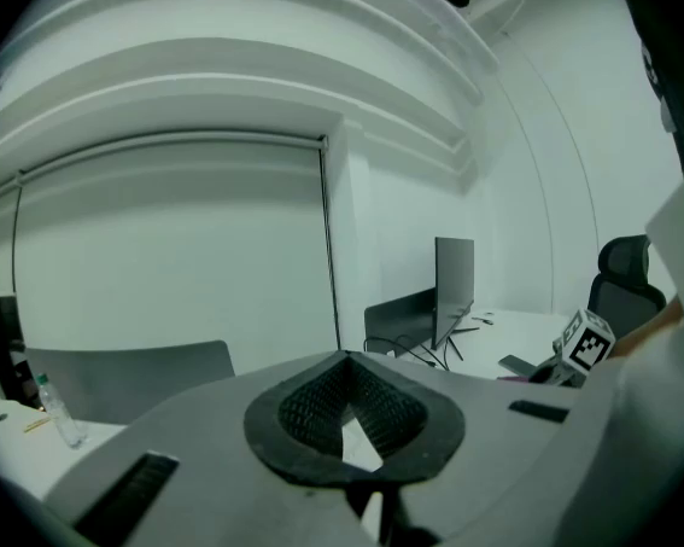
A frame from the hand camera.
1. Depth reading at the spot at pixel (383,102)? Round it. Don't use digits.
twenty-nine inches
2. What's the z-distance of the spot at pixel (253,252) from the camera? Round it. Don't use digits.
twenty-seven inches
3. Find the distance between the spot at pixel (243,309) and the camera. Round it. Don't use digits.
twenty-six inches
